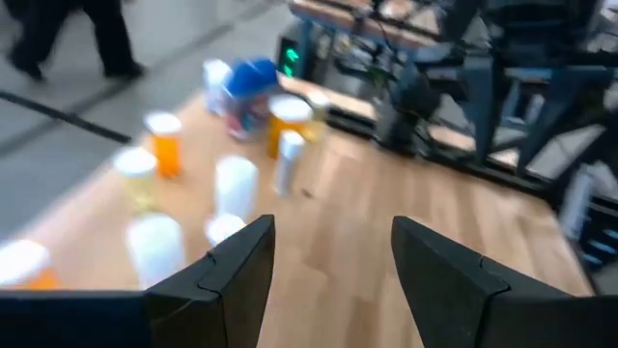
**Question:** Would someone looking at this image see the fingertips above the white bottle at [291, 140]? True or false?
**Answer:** false

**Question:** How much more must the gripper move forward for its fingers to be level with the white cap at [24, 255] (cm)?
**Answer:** 6 centimetres

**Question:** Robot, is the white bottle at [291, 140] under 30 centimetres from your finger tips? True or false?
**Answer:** true

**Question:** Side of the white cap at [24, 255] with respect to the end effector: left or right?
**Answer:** left

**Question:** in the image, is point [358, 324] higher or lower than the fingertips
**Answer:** lower

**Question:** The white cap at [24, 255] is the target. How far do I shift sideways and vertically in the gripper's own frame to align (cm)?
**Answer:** left by 18 centimetres / down by 5 centimetres

